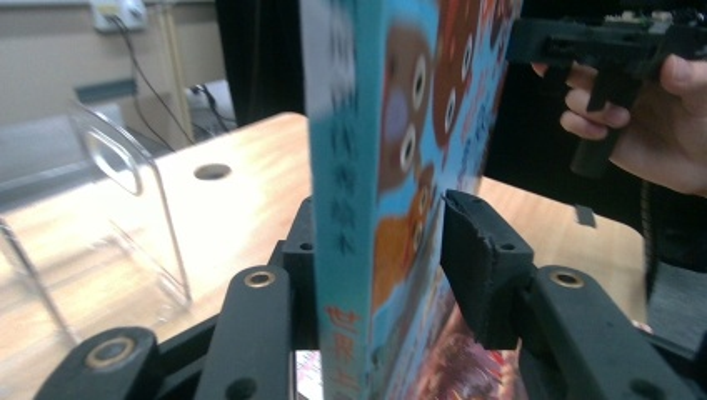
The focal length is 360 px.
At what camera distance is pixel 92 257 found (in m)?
0.346

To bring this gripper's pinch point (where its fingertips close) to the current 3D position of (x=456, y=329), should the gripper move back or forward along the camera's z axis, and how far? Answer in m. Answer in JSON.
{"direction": "forward", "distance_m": 0.144}

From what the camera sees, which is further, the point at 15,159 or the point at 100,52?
the point at 15,159

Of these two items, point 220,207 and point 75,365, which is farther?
point 220,207

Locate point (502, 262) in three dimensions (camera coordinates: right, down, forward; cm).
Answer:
(3.0, 1.3, 7.3)

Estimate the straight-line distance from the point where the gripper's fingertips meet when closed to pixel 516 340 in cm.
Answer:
4.9

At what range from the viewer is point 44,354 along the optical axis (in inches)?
10.34

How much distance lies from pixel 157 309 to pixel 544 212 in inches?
18.14

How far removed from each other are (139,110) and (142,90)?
0.264ft

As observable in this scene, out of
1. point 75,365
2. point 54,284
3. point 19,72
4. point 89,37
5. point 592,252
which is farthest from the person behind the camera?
point 89,37

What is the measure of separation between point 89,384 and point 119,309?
30.6 centimetres

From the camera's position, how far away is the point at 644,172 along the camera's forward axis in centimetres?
28.4

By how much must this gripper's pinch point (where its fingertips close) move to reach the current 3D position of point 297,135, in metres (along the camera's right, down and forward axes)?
(-0.105, -0.115, 0.505)

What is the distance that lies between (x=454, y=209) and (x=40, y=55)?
152.6 cm

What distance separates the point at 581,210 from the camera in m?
0.483

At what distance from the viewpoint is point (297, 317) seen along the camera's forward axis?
73mm

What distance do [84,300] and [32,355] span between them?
0.052 metres

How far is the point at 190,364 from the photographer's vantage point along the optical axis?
6.3 cm

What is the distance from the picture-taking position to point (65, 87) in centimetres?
122.4

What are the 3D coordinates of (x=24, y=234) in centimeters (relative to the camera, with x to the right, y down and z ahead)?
(-33.7, 3.6, 36.7)

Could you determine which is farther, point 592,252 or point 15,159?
point 15,159

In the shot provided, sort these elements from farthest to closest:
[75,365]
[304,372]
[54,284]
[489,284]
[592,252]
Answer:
1. [592,252]
2. [54,284]
3. [304,372]
4. [489,284]
5. [75,365]

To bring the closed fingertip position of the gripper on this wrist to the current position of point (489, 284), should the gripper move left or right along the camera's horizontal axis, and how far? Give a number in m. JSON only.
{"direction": "right", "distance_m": 0.018}

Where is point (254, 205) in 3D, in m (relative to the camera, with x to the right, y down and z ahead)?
(-0.120, 0.008, 0.438)

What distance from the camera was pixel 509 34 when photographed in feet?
0.683

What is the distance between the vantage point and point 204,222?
405mm

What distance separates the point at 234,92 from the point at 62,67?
0.559 metres
